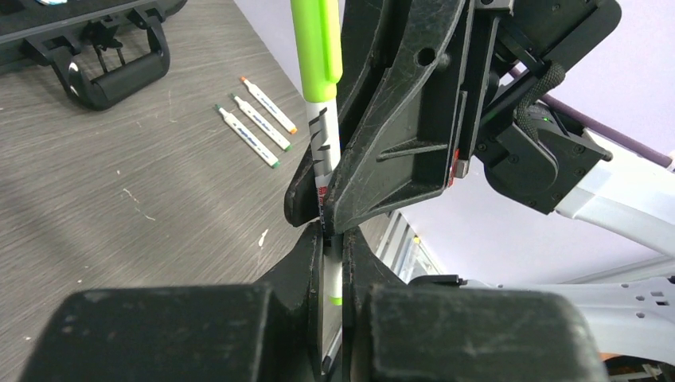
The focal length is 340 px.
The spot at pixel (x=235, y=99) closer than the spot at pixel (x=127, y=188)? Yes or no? no
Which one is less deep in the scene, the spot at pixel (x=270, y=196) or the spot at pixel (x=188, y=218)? the spot at pixel (x=188, y=218)
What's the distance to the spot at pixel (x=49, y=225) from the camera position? 257 mm
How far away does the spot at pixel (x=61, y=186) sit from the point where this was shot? 274 mm
